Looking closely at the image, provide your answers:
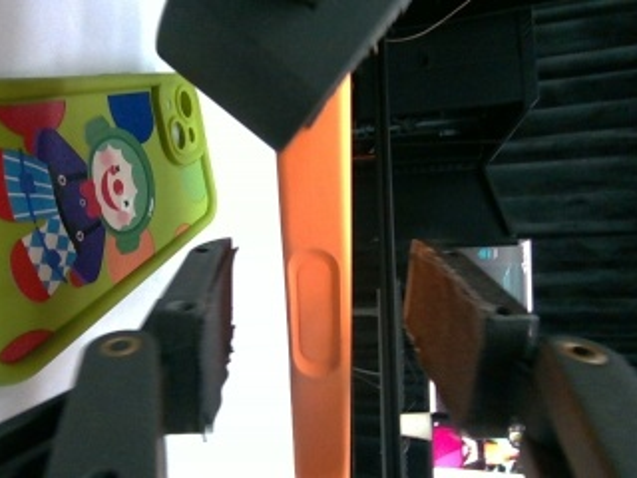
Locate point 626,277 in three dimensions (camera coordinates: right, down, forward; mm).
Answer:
(1244, 158, 1870)

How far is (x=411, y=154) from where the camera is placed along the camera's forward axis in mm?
1753

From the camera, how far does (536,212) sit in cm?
189.5

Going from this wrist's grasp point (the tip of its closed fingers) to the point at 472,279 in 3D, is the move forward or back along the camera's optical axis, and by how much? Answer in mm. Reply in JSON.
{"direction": "back", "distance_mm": 29}

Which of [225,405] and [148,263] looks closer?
[148,263]

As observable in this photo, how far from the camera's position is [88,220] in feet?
0.44

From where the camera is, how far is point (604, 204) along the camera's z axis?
6.104 feet

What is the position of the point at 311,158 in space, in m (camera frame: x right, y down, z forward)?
(-0.001, -0.012, 0.062)

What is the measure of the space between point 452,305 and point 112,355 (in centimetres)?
5.9

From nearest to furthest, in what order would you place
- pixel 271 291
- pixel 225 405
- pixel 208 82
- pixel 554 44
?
pixel 208 82 < pixel 225 405 < pixel 271 291 < pixel 554 44

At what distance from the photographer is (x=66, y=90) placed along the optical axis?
12.5 centimetres

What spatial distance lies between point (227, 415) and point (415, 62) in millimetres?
1294

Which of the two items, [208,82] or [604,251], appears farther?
[604,251]

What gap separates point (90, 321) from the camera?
132 mm

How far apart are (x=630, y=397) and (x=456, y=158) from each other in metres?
1.77

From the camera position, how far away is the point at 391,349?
1.06 metres

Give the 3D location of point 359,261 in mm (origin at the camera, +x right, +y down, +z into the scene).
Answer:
(151, 87, 1663)

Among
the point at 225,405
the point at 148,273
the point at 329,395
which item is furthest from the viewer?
the point at 225,405

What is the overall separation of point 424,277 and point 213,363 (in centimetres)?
4.7

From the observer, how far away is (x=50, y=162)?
119 millimetres

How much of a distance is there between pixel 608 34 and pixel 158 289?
86.76 inches

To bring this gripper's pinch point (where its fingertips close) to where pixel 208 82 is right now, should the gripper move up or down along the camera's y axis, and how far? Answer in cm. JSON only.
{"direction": "up", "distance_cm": 2.7}

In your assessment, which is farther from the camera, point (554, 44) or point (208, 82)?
point (554, 44)

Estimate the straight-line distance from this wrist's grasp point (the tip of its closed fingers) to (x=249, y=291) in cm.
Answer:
21.7

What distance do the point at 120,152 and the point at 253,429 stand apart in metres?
0.24

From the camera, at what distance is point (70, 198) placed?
0.416ft

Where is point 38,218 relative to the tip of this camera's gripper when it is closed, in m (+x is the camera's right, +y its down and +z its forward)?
(-0.077, -0.012, 0.001)
